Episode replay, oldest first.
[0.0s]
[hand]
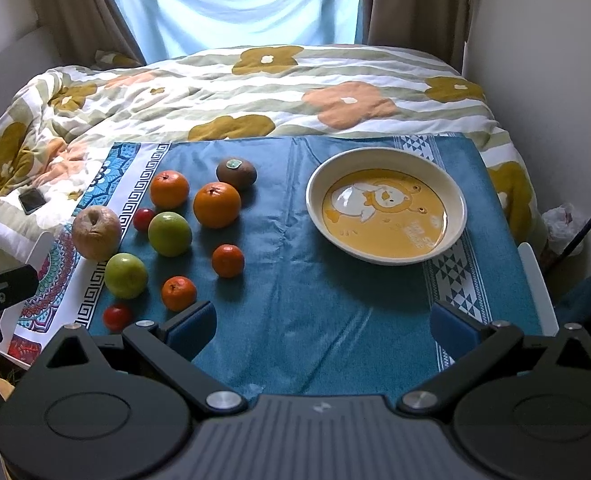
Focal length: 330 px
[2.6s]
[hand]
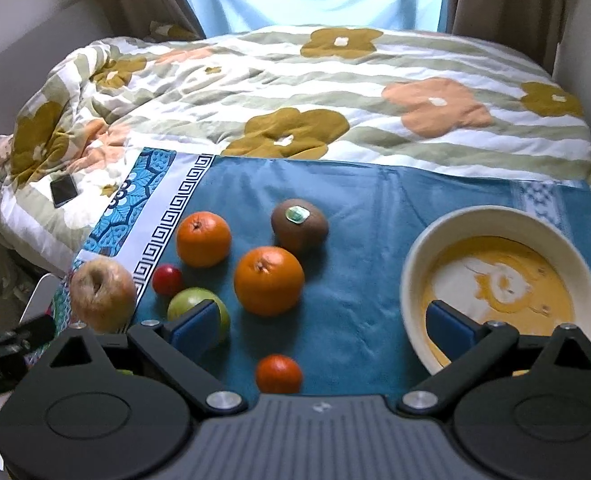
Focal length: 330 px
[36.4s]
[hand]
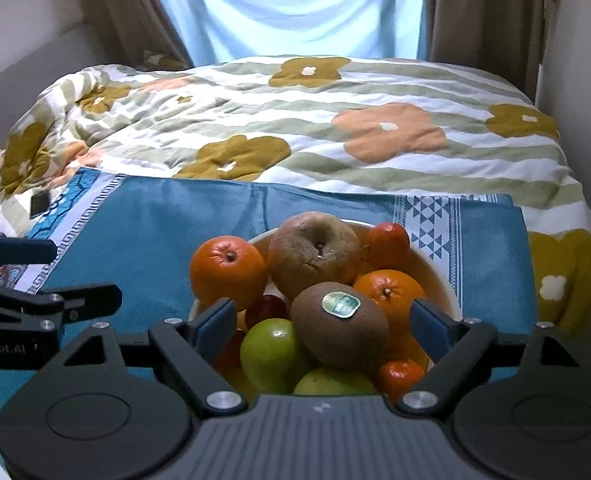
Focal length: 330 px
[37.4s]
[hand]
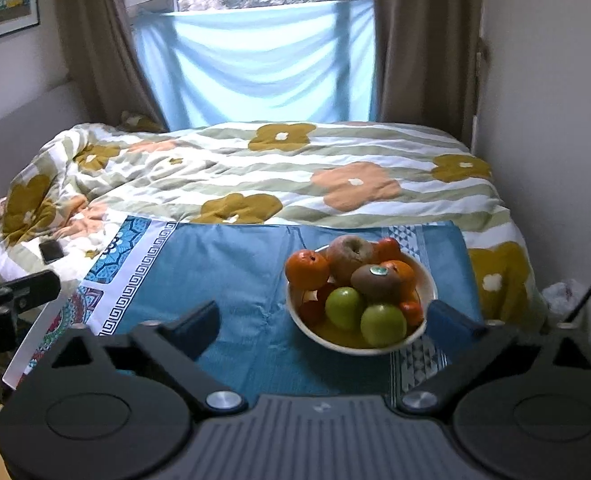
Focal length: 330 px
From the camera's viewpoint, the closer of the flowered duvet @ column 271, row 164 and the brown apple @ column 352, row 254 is the brown apple.
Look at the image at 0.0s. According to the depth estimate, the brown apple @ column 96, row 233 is 0.363 meters from the camera.
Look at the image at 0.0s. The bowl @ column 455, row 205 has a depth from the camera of 0.394 meters.
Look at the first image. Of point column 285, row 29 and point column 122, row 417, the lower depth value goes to point column 122, row 417.
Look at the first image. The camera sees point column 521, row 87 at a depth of 0.895 meters.
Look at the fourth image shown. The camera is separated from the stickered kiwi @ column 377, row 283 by 0.389 meters.
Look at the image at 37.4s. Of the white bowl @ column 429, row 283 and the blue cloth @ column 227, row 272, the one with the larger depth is the blue cloth.
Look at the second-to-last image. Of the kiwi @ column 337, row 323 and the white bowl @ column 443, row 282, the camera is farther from the white bowl.
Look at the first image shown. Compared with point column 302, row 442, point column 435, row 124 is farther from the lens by 0.818 meters.
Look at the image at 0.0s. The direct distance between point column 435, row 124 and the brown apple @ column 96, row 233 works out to 0.886 meters.
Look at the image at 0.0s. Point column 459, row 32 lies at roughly 1.196 meters from the camera.
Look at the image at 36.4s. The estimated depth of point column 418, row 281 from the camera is 0.248 meters.
